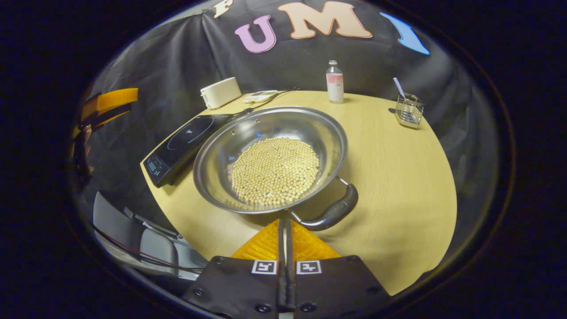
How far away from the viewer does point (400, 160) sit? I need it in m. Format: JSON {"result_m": 0.230}
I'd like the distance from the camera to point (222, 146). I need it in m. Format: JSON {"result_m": 0.283}
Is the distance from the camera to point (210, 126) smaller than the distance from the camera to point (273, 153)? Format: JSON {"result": false}
